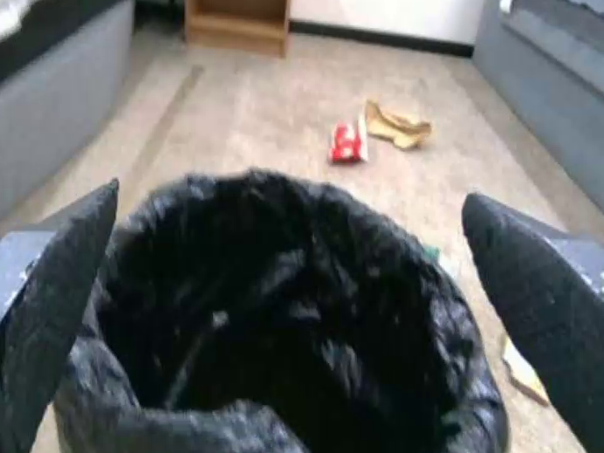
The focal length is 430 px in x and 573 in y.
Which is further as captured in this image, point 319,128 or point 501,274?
point 319,128

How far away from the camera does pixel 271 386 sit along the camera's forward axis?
1.488ft

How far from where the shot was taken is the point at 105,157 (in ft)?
3.056

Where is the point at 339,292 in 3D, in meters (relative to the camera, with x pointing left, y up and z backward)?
(-0.033, -0.046, -0.407)

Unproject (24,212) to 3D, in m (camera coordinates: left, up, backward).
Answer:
(0.522, 0.019, -0.747)

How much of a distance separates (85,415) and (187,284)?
0.190m

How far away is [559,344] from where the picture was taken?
0.329ft

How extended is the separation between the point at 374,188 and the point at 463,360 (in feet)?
2.438

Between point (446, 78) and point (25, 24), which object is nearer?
point (25, 24)

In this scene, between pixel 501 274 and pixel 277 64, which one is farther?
pixel 277 64

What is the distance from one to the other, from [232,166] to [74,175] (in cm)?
34.6

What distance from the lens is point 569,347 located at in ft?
0.321

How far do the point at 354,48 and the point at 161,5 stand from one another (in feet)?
2.866

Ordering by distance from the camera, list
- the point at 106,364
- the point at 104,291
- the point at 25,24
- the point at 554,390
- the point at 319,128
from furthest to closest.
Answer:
the point at 319,128
the point at 25,24
the point at 104,291
the point at 106,364
the point at 554,390

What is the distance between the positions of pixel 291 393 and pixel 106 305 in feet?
0.749

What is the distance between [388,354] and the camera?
378mm

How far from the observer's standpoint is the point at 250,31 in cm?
159.6

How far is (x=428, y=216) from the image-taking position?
3.132ft

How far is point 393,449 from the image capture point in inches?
14.53

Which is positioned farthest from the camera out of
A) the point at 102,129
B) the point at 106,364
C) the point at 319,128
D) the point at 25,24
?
the point at 319,128

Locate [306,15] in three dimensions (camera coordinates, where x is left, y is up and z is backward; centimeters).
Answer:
(-1.8, 70.3, -187.4)

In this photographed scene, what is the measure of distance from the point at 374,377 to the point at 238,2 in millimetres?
1632

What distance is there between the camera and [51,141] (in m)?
0.816
